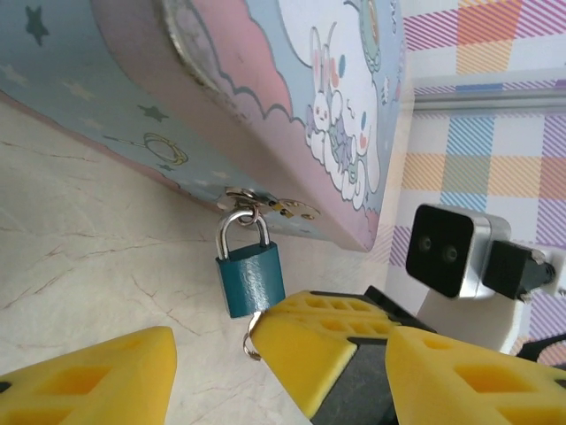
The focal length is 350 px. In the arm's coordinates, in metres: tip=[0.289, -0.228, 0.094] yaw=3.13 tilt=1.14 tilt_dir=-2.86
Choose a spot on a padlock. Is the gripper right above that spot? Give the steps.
Padlock: at (250, 269)
Going straight down, the gripper lands at: (89, 295)
Gap right in the picture ≈ 0.031 m
Gap up in the picture ≈ 0.007 m
Picture right, in the arm's axes = (cos(yaw), sin(yaw)) = (cos(3.13), sin(3.13)) = (-1.000, 0.012)
Picture up, in the arm's axes = (-sin(yaw), cos(yaw)) = (-0.012, -1.000)
Move = gap right · picture right + gap up · picture up = 0.031 · (-1.000, 0.012) + 0.007 · (-0.012, -1.000) = (-0.031, -0.007) m
New position = tip + move = (0.289, -0.228) + (-0.031, -0.007) = (0.258, -0.235) m
Length of the move = √((-0.031)² + (-0.007)²) = 0.032 m
Lined up (within 0.02 m)? 0.032 ≥ 0.02, so no
